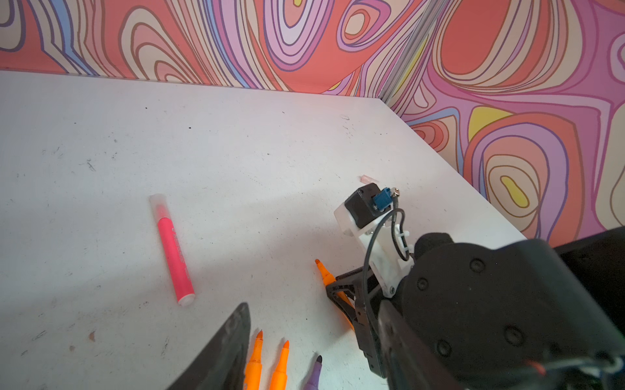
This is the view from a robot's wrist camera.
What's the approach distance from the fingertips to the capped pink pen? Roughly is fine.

13 centimetres

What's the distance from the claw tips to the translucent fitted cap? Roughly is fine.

27 centimetres

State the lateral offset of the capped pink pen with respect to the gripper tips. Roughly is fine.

Left: 16 centimetres

